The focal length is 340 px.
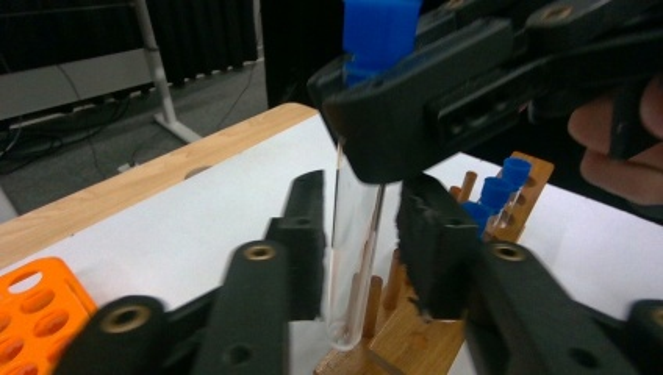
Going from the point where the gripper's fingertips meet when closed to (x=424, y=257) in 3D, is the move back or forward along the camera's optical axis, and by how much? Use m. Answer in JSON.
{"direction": "back", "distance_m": 0.032}

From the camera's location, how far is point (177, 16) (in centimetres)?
199.1

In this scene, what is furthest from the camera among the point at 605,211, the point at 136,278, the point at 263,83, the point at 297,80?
the point at 263,83

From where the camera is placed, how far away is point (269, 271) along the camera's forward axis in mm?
68

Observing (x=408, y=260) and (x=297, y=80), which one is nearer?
(x=408, y=260)

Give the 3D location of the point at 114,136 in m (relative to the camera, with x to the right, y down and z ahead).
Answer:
(-1.067, -0.254, 1.662)

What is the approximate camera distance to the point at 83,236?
12.43 inches

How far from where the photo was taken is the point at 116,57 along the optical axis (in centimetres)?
146.0

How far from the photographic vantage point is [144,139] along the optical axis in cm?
164.9

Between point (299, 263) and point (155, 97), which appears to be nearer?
point (299, 263)

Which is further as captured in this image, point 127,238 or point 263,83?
point 263,83

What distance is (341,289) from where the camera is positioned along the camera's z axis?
0.109 metres

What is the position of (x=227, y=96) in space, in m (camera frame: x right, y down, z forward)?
(-0.645, -0.572, 2.100)

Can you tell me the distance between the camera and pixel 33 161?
1.467 metres

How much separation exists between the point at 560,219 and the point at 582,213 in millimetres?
33

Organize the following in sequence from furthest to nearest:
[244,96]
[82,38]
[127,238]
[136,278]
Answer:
1. [244,96]
2. [82,38]
3. [127,238]
4. [136,278]

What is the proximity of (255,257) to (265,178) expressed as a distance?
1.099 ft

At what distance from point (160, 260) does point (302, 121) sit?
335mm

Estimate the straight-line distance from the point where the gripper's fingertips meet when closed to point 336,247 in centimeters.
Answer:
1.9

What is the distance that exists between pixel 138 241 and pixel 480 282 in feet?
1.068

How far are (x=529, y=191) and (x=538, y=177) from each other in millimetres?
28

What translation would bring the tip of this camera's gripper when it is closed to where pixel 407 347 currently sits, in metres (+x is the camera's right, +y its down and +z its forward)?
(0.026, 0.068, 0.046)

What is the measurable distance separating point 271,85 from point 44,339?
140.8 cm

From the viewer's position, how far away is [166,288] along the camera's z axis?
0.909 feet

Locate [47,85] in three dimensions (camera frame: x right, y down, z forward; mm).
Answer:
(-1118, -407, 1326)

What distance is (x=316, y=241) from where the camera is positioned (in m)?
0.082

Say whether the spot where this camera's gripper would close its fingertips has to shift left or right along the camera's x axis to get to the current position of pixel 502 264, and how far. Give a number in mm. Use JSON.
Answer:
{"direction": "right", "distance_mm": 25}
